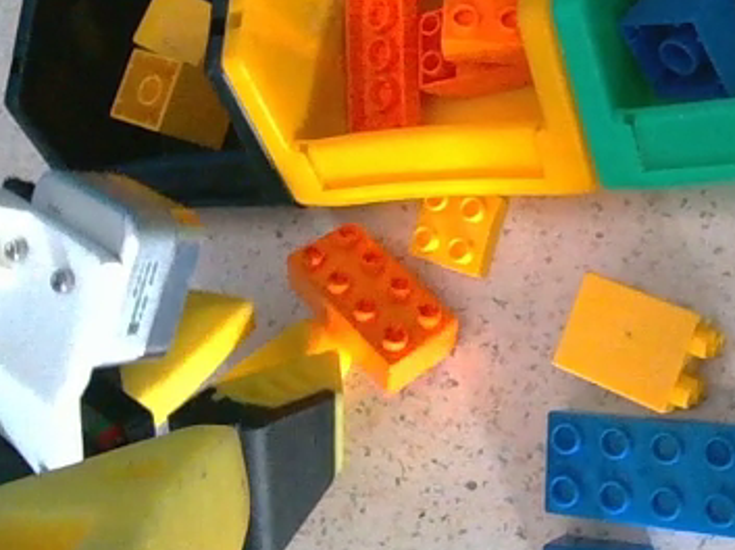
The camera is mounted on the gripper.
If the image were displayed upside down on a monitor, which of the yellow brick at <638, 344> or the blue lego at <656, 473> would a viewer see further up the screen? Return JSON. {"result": "the blue lego"}
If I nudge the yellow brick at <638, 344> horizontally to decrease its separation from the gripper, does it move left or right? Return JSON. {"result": "left"}
